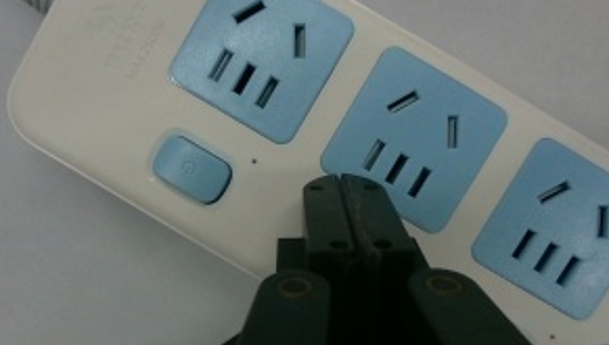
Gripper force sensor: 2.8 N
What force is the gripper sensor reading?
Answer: The gripper force sensor reads 2.8 N.
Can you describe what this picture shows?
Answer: A dark gripper with its jaws together is over a white power strip that has blue sockets and a blue switch.
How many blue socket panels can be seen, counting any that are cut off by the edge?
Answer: There are three blue socket panels in view.
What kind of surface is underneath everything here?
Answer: A plain grey surface.
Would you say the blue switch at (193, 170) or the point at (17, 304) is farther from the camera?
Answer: the point at (17, 304)
